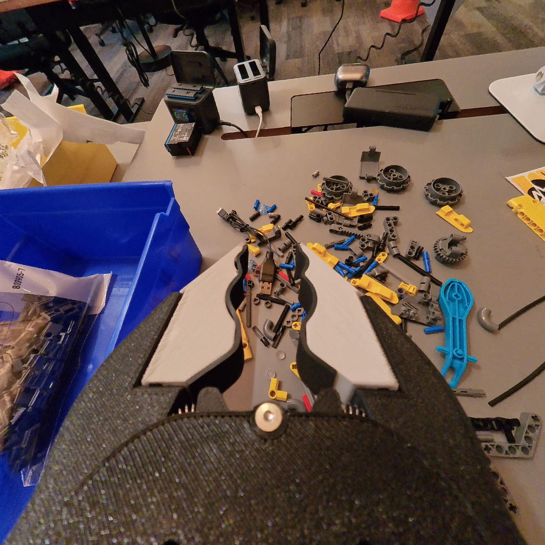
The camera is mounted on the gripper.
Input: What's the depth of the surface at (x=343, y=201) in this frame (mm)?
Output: roughly 285 millimetres
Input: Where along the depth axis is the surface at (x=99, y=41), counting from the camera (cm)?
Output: roughly 289.5 centimetres
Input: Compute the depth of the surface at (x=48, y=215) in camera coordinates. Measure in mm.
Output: roughly 234 millimetres
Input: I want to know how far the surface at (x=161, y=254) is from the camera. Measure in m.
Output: roughly 0.182 metres
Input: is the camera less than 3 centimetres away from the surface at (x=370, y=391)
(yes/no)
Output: no
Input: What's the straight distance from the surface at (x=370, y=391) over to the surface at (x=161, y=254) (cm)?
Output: roughly 17.3 centimetres
